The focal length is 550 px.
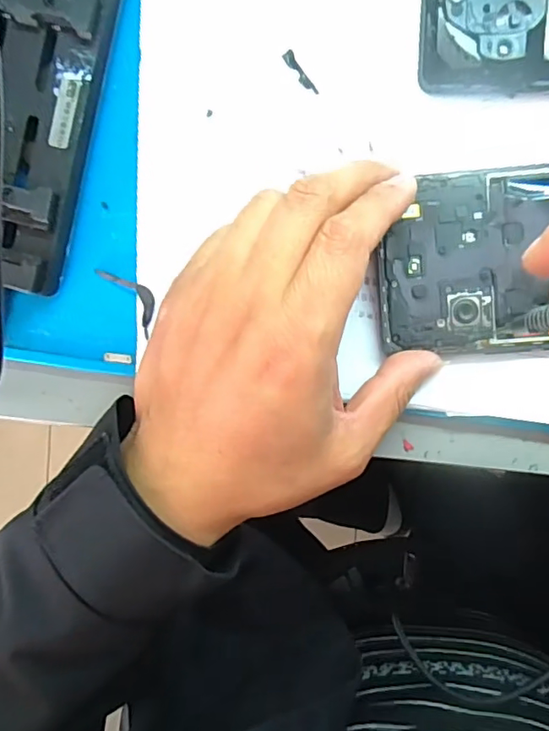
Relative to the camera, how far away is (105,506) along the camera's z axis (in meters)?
0.203

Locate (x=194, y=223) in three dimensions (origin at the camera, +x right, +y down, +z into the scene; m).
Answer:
(-0.034, -0.061, 0.251)

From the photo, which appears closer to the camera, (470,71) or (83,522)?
(83,522)

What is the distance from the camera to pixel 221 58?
0.823ft

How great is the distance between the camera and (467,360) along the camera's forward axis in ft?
0.760

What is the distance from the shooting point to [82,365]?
0.258 meters

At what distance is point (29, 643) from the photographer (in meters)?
0.215

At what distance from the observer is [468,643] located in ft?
1.112

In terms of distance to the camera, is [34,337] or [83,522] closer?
[83,522]

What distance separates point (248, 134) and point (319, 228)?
0.078 m

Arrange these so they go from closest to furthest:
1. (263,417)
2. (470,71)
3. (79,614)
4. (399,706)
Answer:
(263,417) < (79,614) < (470,71) < (399,706)

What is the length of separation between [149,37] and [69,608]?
0.240 meters

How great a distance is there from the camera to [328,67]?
0.795 feet

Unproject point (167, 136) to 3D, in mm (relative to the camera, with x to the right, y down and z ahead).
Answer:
(-45, -98, 252)

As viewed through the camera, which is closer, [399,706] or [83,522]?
[83,522]

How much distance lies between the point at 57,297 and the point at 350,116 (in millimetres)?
149

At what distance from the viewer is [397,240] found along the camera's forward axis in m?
0.234

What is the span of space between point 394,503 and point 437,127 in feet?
2.321

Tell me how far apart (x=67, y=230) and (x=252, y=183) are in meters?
0.082

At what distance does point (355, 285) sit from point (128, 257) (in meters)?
0.109

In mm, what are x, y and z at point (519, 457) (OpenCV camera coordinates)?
(109, 42, 235)

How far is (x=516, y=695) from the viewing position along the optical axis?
0.292 m

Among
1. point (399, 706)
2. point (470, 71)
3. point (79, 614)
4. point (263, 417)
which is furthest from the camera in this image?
point (399, 706)
